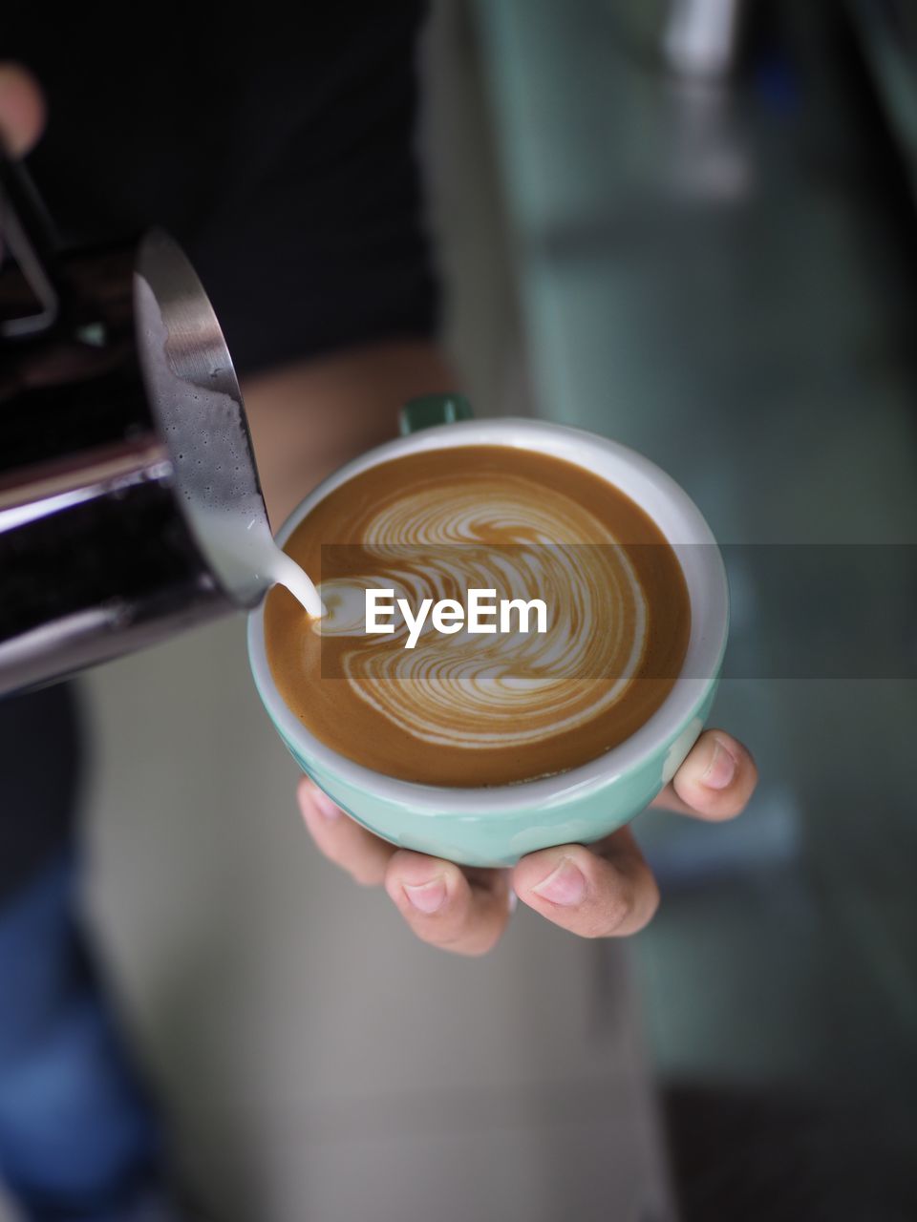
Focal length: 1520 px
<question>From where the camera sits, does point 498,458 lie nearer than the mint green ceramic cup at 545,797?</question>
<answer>No</answer>
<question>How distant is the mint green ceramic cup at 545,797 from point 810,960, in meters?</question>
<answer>0.150m</answer>
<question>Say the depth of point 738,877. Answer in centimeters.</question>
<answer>44.5cm</answer>
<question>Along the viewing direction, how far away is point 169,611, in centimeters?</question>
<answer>29.8cm</answer>
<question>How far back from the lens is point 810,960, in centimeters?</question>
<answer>41.8cm</answer>
